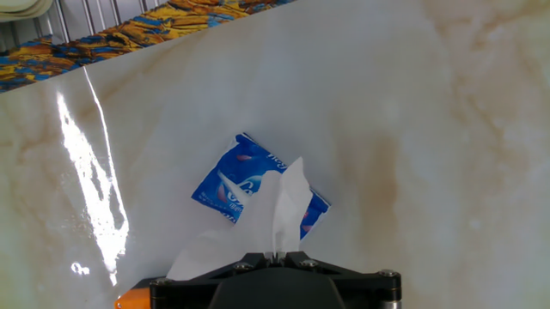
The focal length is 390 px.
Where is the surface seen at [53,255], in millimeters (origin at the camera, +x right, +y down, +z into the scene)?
(-337, 143, 583)

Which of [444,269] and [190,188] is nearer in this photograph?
[444,269]

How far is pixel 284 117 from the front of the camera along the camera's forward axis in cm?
46.9

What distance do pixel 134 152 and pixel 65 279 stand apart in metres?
0.24

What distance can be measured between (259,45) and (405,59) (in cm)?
16.8

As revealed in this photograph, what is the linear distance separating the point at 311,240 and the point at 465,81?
0.25 m

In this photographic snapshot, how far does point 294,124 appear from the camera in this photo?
1.533 ft

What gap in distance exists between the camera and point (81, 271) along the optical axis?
57.7cm

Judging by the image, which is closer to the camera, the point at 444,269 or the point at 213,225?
the point at 444,269

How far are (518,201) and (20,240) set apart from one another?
0.68 meters

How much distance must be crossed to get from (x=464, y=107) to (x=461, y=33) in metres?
0.08

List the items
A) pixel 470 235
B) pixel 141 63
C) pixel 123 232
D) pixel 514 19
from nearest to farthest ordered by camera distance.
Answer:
pixel 514 19 → pixel 470 235 → pixel 141 63 → pixel 123 232

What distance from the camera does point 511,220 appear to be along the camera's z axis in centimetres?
43.2

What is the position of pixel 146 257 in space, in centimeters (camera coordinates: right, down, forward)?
(-18.5, 13.6, 54.7)

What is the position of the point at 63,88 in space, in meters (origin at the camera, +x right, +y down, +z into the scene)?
(-0.292, -0.097, 0.530)

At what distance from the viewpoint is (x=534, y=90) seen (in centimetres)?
40.5

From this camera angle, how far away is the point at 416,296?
1.544ft

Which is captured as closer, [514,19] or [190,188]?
[514,19]

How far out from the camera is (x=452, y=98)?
424mm

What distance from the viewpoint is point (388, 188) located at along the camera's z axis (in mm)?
456

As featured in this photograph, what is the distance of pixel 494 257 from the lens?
443mm

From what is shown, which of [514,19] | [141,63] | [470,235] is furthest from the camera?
[141,63]

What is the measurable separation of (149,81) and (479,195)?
419 mm
